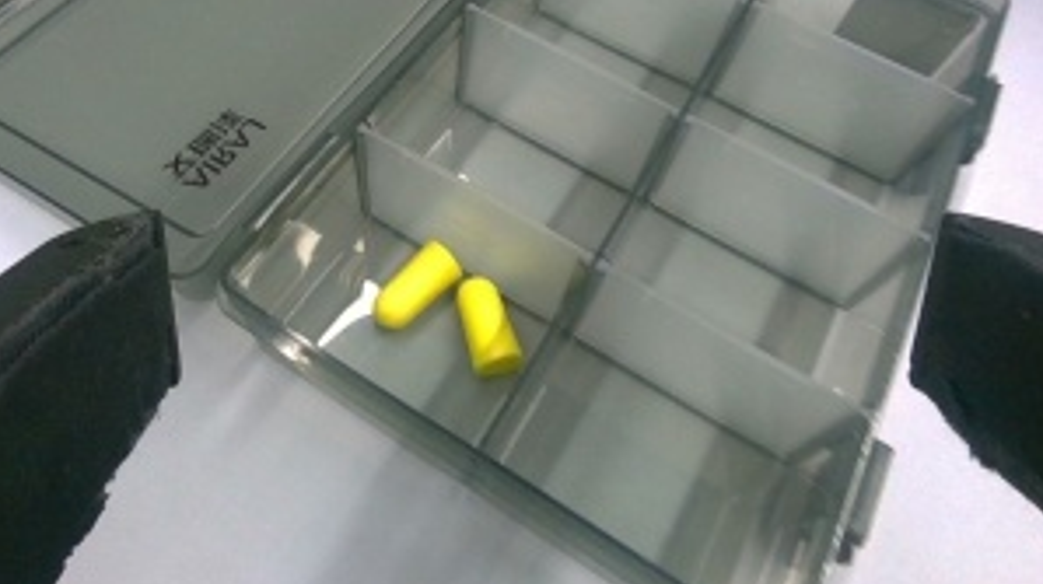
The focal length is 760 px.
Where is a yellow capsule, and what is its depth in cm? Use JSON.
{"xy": [432, 271], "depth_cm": 19.5}
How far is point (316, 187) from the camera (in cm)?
17.9
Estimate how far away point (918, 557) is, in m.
0.18
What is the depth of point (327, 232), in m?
0.21
